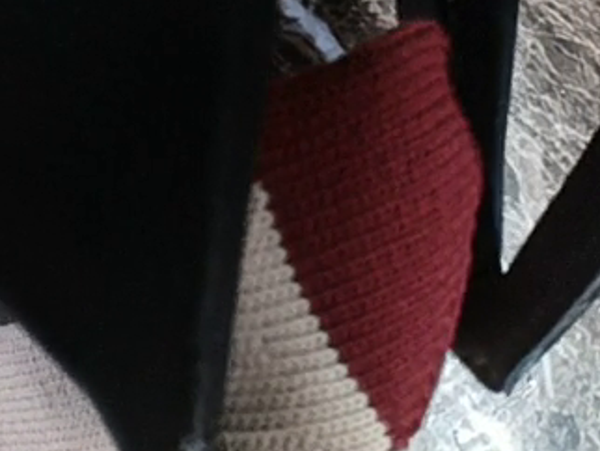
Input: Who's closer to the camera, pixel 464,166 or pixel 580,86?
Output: Should be pixel 464,166.
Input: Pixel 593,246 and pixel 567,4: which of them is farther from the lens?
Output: The farther one is pixel 567,4.
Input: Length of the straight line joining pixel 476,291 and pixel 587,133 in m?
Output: Around 0.065 m, point to point.
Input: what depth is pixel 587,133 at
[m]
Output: It's 0.127 m away.
